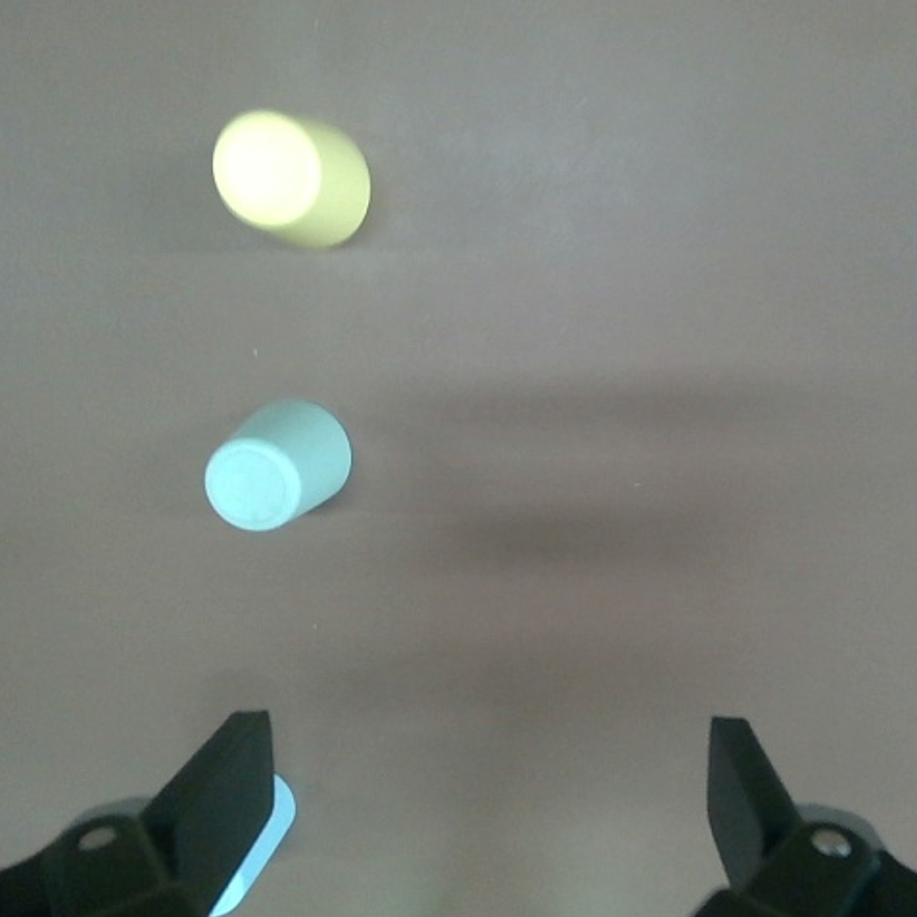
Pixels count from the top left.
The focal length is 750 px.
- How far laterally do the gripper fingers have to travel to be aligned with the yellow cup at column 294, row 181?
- It comes to 11.7 cm left.
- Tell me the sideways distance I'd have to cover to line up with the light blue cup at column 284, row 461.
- For the light blue cup at column 284, row 461: 13.3 cm left.
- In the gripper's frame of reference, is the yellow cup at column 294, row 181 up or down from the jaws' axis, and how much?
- The up/down offset of the yellow cup at column 294, row 181 from the tool axis, in the gripper frame, is 17.8 cm up.
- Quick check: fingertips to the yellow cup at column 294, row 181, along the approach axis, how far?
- Approx. 23.8 cm.
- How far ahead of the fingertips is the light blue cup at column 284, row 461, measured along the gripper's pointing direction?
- 25.6 cm from the fingertips.
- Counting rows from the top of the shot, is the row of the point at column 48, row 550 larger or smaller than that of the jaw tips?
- The row number is smaller for the point at column 48, row 550.
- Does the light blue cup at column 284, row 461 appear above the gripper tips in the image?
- Yes.
